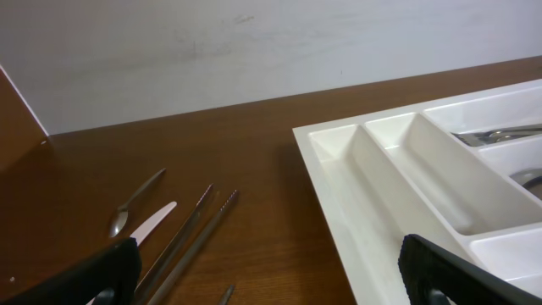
Operator: What is the distance that the fingertips are from the tray @ (405, 182) (centimetres)? Tell me briefly.
Robot: About 23.4 cm straight-line.
Operator: What is the distance that the fingertips are from the metal utensil @ (119, 220) (centimetres)? Tell me briefly.
Robot: About 33.1 cm straight-line.
